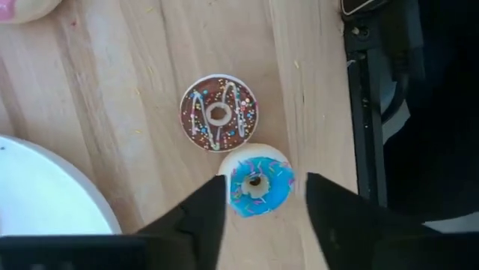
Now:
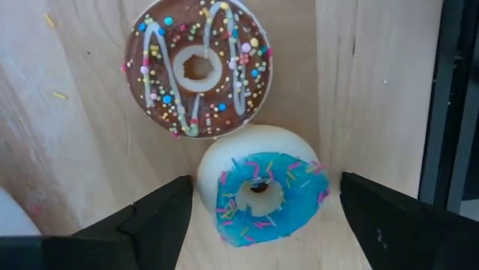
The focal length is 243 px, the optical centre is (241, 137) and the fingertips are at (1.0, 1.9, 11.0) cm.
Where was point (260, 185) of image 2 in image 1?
[256, 180]
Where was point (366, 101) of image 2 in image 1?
[314, 128]
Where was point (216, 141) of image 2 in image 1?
[229, 153]
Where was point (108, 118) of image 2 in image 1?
[165, 144]
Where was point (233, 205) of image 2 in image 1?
[240, 191]
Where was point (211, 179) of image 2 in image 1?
[227, 174]
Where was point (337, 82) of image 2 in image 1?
[296, 118]
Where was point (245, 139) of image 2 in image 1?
[245, 150]
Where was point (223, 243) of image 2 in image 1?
[235, 216]
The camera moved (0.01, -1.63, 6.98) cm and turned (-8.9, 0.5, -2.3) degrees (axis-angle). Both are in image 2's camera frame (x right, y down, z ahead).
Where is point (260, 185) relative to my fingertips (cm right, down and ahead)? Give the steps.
In image 1: (256, 180)
Lens distortion: small
Corrected for the turn = (256, 180) rotated by (8.9, -0.5, 2.3) degrees = (253, 142)
Shift in y = 142 - 185 = -43 px
Pixels from centre = 142 - 137 = 5 px
Depth = (focal length · move down - pixels from centre · move ahead) / shift = (243 · (-1.63) - 5 · 6.98) / (-43) = (-396.09 - 34.9) / (-43) = -430.99 / (-43) = 10.0 cm
Right of the camera = (x - centre x) · depth / focal length = (260 - 241) · 10.0 / 243 = 0.8 cm
Down from the camera = (y - centre y) · depth / focal length = (185 - 137) · 10.0 / 243 = 2.0 cm
From the fingertips = (right, down, depth) - fingertips = (0.8, 2.0, 10.0) - (1.0, 1.9, 11.0) = (-0.2, 0.1, -1.0) cm
Is that point where the fingertips would close? yes
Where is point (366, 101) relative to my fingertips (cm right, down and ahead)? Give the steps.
In image 1: (314, 128)
Lens distortion: small
Corrected for the turn = (314, 128) rotated by (8.9, -0.5, 2.3) degrees = (314, 93)
Shift in x = 314 - 366 = -52 px
Pixels from centre = 314 - 241 = 73 px
Depth = (focal length · move right - pixels from centre · move ahead) / shift = (243 · 0.01 - 73 · 6.98) / (-52) = (2.43 - 509.54) / (-52) = -507.11 / (-52) = 9.8 cm
Right of the camera = (x - centre x) · depth / focal length = (366 - 241) · 9.8 / 243 = 5.0 cm
Down from the camera = (y - centre y) · depth / focal length = (101 - 137) · 9.8 / 243 = -1.5 cm
From the fingertips = (right, down, depth) - fingertips = (5.0, -1.5, 9.8) - (1.0, 1.9, 11.0) = (4.0, -3.4, -1.2) cm
Is that point where the fingertips would close? no
